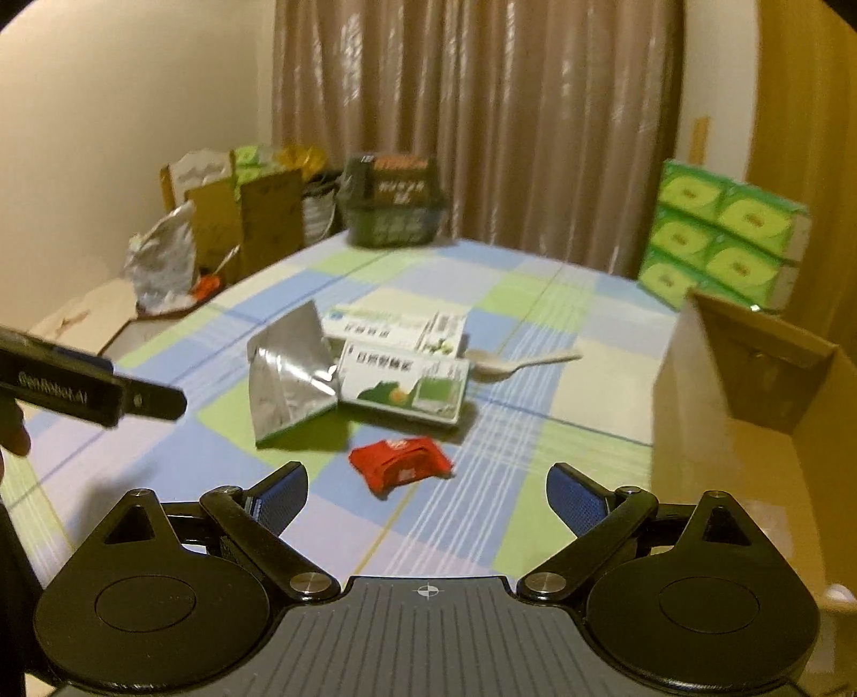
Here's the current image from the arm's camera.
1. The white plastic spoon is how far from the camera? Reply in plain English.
Close to 42.2cm.
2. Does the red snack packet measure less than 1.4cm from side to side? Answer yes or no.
No.
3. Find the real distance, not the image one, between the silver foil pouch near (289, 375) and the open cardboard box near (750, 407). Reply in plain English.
The distance is about 47.6cm.
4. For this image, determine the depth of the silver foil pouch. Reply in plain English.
The silver foil pouch sits about 31.7cm away.
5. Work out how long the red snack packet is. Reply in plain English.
I'd guess 6.5cm.
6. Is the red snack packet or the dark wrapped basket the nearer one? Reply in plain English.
The red snack packet, by the look of it.
